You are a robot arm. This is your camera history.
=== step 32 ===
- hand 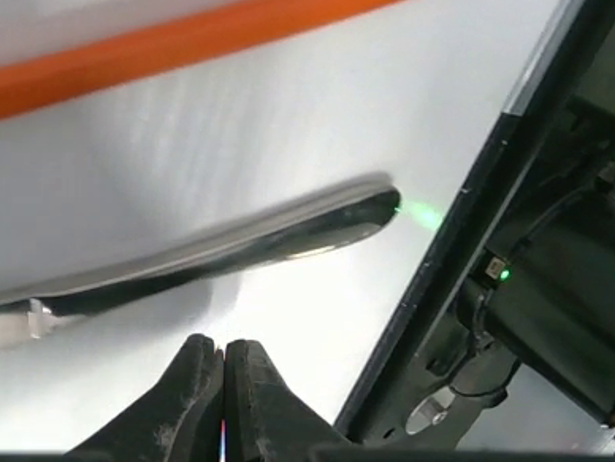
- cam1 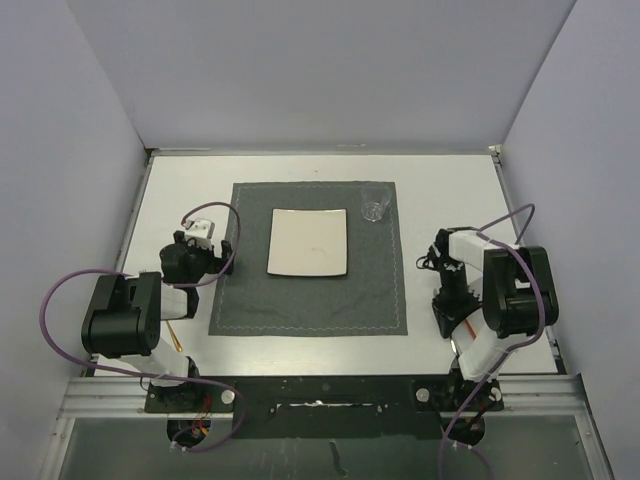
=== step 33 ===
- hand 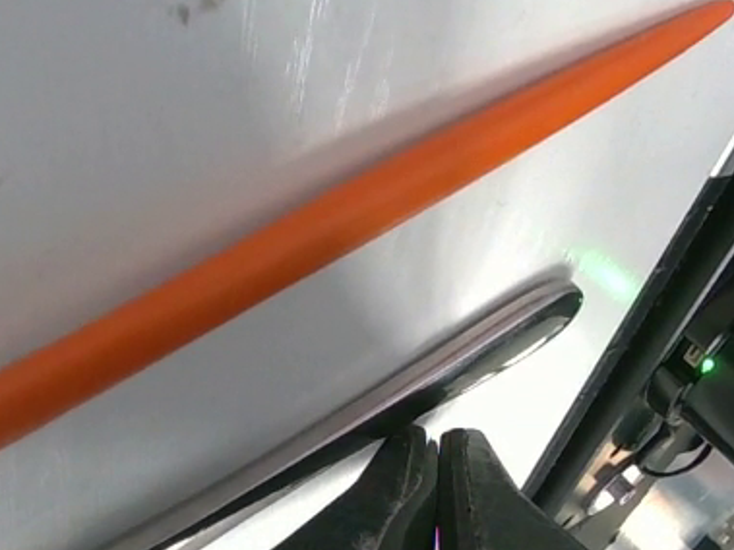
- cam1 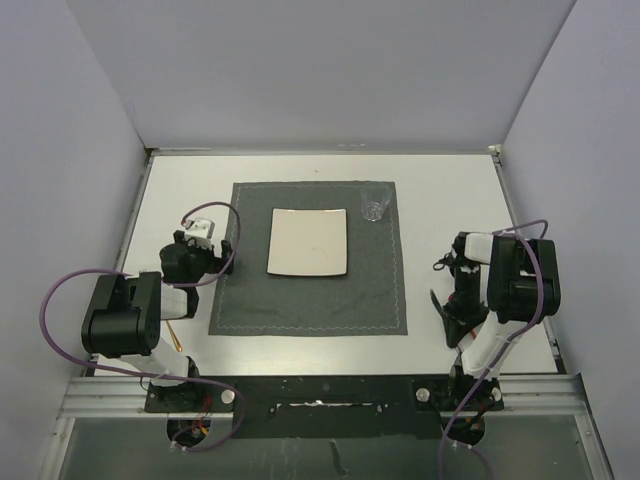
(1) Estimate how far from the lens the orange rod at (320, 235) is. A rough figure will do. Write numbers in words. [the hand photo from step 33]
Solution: Nine centimetres
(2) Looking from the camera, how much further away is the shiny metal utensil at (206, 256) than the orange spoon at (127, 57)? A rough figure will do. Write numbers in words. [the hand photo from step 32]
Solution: Four centimetres
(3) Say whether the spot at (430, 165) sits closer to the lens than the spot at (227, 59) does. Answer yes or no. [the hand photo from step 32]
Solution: No
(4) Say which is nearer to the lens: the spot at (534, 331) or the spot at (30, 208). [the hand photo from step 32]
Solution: The spot at (30, 208)
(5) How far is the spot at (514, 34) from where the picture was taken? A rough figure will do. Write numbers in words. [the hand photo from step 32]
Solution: Seventeen centimetres
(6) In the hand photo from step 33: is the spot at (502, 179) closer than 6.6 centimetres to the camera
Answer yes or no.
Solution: No
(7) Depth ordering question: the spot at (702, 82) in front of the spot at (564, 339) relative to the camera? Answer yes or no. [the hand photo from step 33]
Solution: Yes
